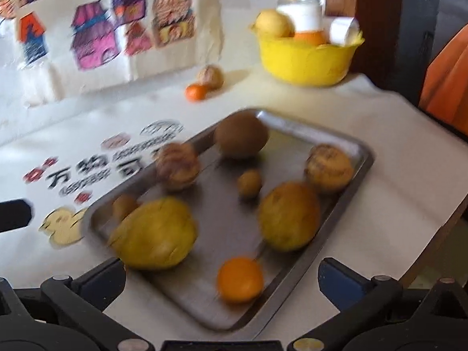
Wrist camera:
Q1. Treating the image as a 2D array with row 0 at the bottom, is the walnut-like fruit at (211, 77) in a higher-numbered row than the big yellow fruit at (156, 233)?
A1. yes

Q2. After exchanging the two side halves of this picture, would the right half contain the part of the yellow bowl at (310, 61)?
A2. no

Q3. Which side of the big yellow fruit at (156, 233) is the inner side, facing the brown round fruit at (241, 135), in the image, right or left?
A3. right

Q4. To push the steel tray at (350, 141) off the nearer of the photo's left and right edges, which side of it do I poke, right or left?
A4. left

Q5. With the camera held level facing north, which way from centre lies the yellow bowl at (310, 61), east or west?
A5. east

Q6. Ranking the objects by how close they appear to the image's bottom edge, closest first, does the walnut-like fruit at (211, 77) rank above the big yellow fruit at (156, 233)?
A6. no

